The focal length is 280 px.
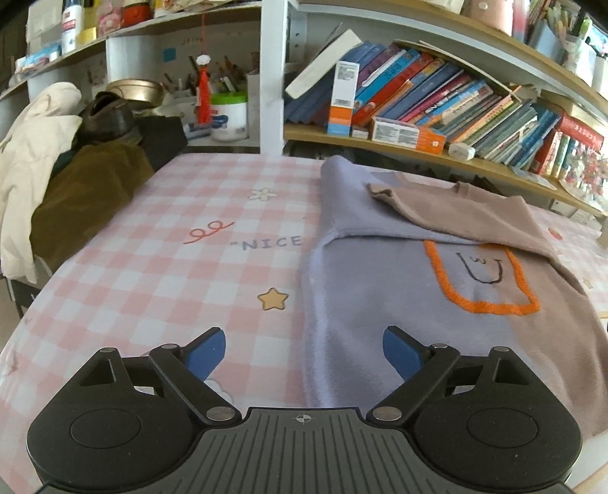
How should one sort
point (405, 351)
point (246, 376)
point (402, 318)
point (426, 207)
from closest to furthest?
point (405, 351), point (246, 376), point (402, 318), point (426, 207)

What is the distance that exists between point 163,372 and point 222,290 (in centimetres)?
17.3

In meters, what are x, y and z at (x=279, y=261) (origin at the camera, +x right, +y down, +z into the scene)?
(-0.026, 0.000, 0.279)

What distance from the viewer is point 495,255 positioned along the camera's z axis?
11.83 inches

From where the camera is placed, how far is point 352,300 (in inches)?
9.29

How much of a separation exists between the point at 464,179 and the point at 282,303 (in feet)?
2.357

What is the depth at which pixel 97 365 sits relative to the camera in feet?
0.238

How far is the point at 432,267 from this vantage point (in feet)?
0.898

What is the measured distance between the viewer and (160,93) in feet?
1.619

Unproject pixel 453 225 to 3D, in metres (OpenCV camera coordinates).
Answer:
(0.187, -0.046, 0.324)

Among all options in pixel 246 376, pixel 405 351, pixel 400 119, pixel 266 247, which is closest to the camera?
pixel 405 351

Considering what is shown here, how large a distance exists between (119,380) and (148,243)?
0.858 ft

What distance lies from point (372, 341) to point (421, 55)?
1.763ft

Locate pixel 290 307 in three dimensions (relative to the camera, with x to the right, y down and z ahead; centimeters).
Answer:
(-1.3, 3.8, 23.8)

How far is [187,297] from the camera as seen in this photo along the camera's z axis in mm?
235

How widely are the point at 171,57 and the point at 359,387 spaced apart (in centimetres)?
91.6

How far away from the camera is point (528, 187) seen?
0.473 m

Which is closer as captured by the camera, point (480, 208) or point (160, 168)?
point (480, 208)

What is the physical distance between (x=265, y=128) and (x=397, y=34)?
45.1 cm

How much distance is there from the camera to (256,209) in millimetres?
350

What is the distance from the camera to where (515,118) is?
1.455ft

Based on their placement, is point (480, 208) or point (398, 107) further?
point (398, 107)

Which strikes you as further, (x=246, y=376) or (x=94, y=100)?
(x=94, y=100)
